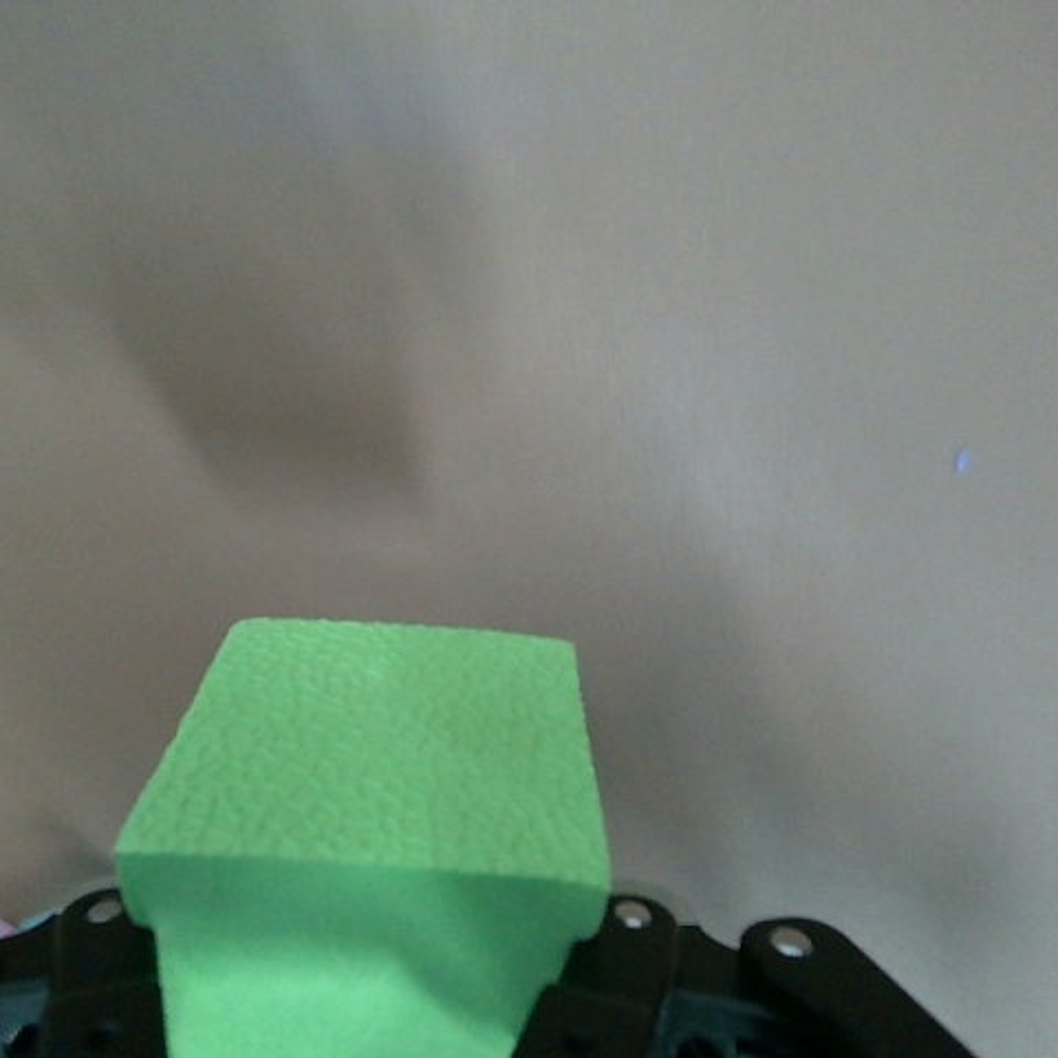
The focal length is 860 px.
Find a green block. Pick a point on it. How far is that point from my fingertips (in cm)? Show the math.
Where the fingertips would meet: at (394, 861), depth: about 16.4 cm
Green block: at (364, 843), depth: about 10.5 cm
Ahead = object depth - fingertip depth = 10.5 - 16.4 = -5.9 cm
Right of the fingertips: about 0.0 cm
Down from the fingertips: about -2.5 cm
Distance = sqrt(ahead^2 + right^2 + down^2) = sqrt((-5.9)^2 + 0.0^2 + (-2.5)^2) = 6.4 cm
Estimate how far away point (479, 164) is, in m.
0.223
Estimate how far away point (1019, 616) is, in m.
0.269
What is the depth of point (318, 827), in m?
0.107
